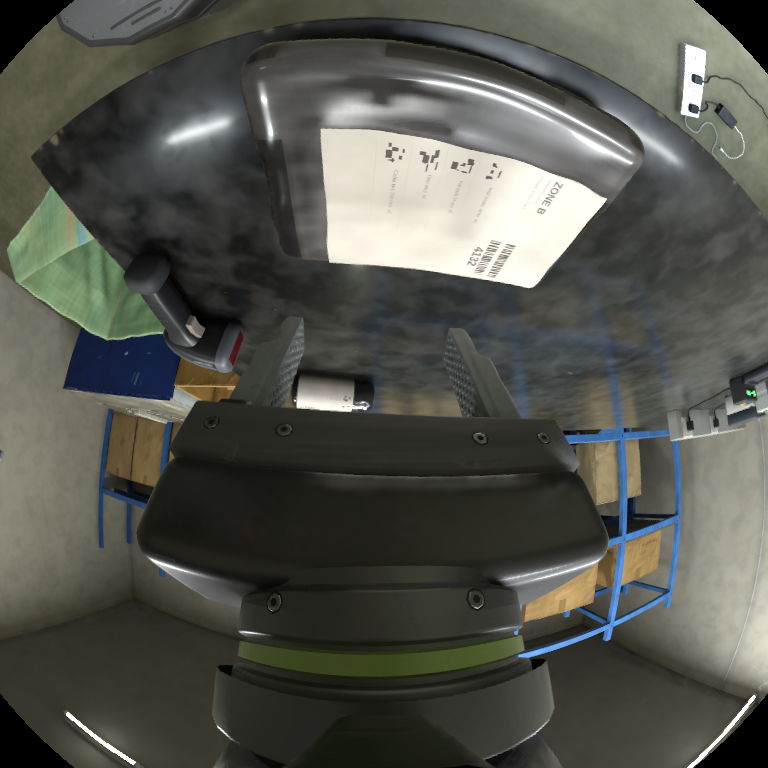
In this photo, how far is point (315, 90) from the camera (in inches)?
2.98

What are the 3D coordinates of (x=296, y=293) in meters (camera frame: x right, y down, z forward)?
(-0.093, -0.097, 0.298)

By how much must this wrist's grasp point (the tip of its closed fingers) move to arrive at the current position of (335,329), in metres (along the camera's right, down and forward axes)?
(-0.058, -0.045, 0.215)

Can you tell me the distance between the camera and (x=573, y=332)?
34.3 cm

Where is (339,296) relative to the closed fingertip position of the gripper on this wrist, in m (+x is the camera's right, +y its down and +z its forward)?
(-0.043, -0.067, 0.143)

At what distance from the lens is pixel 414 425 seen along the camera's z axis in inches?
3.02

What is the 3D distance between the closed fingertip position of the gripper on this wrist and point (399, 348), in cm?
26.7

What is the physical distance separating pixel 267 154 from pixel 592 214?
0.177 metres

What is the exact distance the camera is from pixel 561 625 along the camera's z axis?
2.234 metres

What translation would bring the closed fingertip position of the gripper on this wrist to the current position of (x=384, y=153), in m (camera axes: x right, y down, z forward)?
(0.005, -0.080, -0.054)

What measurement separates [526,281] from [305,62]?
0.193 metres

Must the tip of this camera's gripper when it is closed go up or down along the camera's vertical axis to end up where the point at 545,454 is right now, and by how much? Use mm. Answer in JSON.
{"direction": "down", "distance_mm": 45}

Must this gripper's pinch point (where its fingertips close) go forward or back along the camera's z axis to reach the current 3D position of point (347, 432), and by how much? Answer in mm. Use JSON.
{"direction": "back", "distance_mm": 89}

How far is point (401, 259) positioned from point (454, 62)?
12.7cm

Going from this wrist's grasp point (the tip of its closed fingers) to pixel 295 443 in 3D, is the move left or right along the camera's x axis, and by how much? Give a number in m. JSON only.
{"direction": "left", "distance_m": 0.016}

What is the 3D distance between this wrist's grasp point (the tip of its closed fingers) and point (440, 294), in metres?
0.161

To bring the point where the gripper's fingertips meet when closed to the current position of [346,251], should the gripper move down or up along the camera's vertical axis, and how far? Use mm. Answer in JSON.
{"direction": "up", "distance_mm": 59}

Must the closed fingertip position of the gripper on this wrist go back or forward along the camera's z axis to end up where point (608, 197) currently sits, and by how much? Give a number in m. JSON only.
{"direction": "back", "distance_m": 0.054}

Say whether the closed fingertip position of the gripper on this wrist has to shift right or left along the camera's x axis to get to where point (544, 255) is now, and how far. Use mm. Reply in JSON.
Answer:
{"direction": "right", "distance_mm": 110}

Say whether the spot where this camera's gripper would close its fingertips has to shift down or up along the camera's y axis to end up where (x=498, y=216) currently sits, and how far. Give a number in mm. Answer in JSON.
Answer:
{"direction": "up", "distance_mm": 68}
